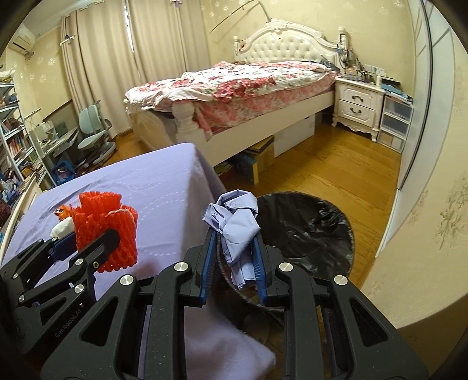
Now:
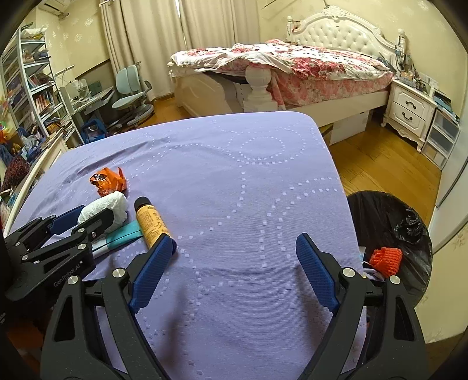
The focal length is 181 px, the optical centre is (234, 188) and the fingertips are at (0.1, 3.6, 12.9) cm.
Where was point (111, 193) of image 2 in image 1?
[64, 220]
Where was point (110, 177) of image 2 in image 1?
[65, 210]
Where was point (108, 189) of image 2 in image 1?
[64, 217]
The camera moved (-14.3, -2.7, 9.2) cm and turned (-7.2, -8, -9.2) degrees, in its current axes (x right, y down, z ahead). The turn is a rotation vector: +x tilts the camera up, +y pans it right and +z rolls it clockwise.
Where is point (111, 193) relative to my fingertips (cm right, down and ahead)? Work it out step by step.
In image 1: (64, 220)
Lens distortion: noticeable, but triangulation still works here
Without the rotation = (64, 220) rotated by (7.2, 8, 9.2) degrees = (106, 172)
Shift in y = 172 - 193 = -21 px
Pixels from centre = 172 - 188 = -16 px
Depth = (focal length * move down - pixels from centre * move ahead) / shift = (181 * (-2.7) - (-16) * 9.2) / (-21) = (-488.7 - (-147.2)) / (-21) = -341.5 / (-21) = 16.3 cm
Right of the camera: about -13.3 cm
Down from the camera: about 0.6 cm
From the fingertips = (right, down, depth) - fingertips = (-13.3, 0.6, 16.3) - (0.1, 3.6, 12.9) = (-13.4, -3.0, 3.4) cm
Would the fingertips close on that exact spot? no
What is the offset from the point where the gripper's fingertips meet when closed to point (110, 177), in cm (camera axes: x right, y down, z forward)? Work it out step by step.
In image 1: (65, 210)
Lens distortion: too large to triangulate
Depth: about 18.3 cm
Right of the camera: about -15.3 cm
Down from the camera: about -1.3 cm
From the fingertips = (right, down, depth) - fingertips = (-15.3, -1.3, 18.3) - (0.1, 3.6, 12.9) = (-15.4, -4.9, 5.4) cm
Would the fingertips close on that exact spot? no
